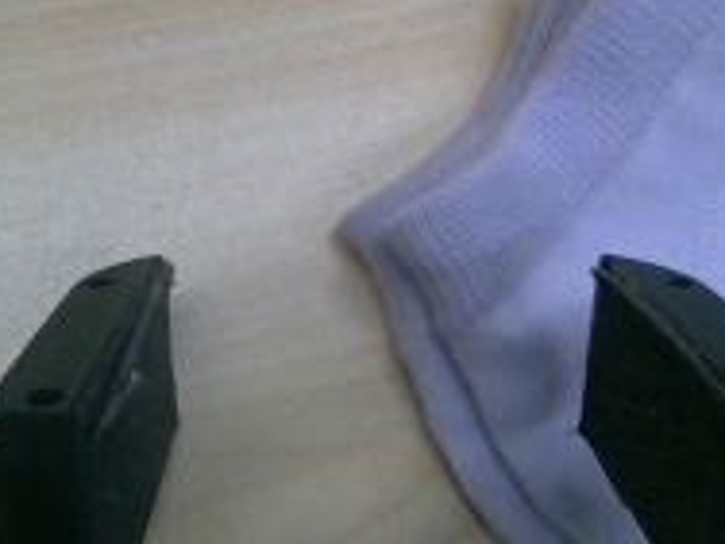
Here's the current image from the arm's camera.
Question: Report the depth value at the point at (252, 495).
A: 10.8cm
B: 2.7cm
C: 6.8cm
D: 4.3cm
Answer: A

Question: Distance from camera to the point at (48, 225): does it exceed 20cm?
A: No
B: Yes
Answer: A

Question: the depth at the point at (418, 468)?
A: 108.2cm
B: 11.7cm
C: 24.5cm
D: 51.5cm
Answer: B

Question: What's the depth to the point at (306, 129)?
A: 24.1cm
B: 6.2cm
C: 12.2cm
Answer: C

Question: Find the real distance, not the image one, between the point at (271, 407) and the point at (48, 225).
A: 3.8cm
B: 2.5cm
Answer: A

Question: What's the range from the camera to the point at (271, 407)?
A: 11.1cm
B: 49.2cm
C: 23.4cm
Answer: A

